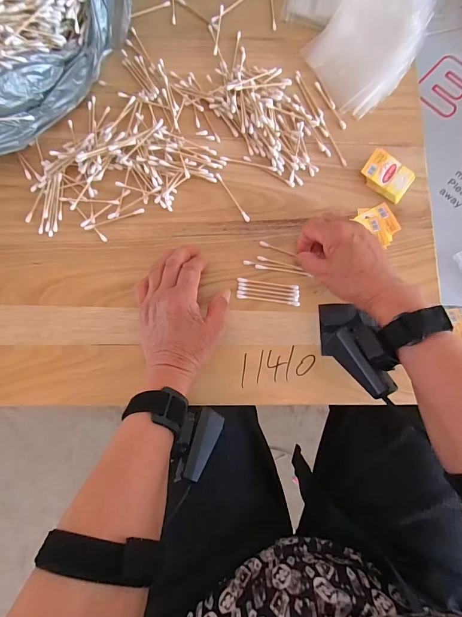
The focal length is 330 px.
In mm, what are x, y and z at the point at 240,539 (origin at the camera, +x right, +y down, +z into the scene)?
(10, 250, 362)

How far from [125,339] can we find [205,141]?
0.260 metres

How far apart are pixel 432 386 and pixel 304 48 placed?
1.426ft

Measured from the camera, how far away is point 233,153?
414mm

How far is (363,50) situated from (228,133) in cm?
20.2

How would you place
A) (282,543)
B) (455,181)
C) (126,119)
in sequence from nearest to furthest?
(282,543), (126,119), (455,181)

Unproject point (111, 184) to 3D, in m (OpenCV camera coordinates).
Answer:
(-0.145, -0.149, 0.402)

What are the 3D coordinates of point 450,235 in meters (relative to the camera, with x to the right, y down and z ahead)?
(0.306, -0.101, 0.463)

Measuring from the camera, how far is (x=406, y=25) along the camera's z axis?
1.358 feet

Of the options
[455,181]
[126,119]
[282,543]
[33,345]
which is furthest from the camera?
[455,181]

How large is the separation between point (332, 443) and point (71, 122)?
512 mm

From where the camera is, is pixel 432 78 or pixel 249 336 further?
pixel 432 78

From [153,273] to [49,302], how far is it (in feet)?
0.431

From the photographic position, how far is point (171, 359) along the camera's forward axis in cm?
32.5

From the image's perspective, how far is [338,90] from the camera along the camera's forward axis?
0.428 metres

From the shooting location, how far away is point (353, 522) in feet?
1.128

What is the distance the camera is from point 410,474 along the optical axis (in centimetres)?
35.4

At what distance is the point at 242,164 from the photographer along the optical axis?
16.23 inches

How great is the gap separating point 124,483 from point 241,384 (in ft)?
0.538

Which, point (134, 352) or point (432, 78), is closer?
point (134, 352)

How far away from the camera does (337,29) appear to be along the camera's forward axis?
42.2 centimetres

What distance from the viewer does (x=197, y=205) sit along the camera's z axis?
0.404m
